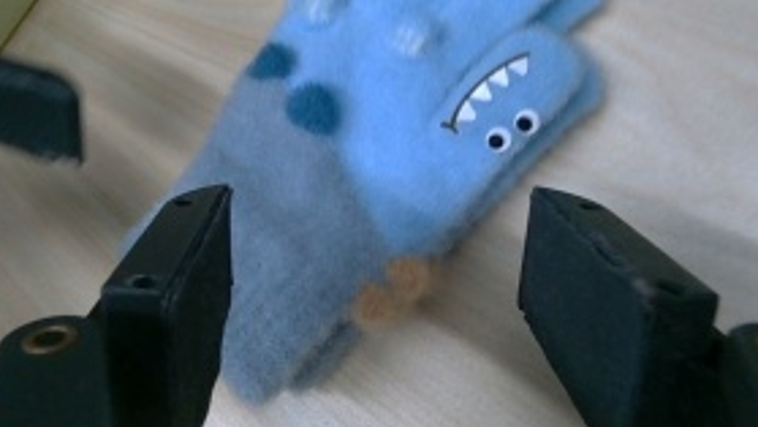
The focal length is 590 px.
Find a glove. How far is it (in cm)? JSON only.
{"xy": [411, 115], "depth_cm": 14.8}
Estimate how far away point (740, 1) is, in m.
0.131
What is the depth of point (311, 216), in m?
0.144
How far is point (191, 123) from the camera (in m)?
0.197
